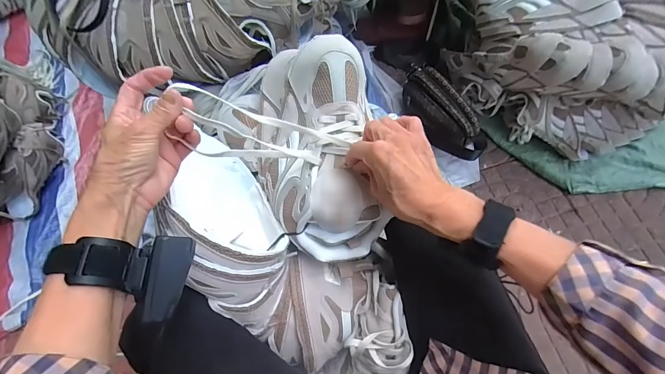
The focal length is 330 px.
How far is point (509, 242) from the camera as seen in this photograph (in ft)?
0.87

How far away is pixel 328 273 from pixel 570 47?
1.983ft

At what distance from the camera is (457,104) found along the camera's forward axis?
760 millimetres

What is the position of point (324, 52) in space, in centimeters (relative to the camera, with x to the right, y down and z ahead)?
(-0.9, -15.4, 38.1)

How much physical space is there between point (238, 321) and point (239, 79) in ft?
1.18

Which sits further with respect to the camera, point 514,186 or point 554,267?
point 514,186

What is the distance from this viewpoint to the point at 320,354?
41.0 cm

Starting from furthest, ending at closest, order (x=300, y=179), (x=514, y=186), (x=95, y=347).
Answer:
(x=514, y=186)
(x=300, y=179)
(x=95, y=347)

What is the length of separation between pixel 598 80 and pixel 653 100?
0.15m

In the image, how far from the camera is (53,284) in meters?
0.23

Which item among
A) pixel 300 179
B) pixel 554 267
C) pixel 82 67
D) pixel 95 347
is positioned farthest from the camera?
pixel 82 67

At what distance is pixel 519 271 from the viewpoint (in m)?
0.26

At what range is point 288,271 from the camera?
1.392 ft

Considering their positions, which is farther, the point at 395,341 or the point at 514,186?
the point at 514,186

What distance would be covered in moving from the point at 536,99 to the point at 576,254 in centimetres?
63.8

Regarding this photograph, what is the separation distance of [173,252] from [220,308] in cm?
14.1

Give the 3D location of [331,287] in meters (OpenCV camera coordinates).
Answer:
(-0.002, 0.126, 0.417)

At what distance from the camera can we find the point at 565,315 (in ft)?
0.81

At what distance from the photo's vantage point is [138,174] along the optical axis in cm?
27.7

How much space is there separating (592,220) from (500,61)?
0.44 m

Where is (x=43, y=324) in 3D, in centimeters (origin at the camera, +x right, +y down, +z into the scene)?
(-18.7, 8.9, 21.5)

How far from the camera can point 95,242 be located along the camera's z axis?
243 millimetres

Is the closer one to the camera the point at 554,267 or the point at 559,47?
the point at 554,267
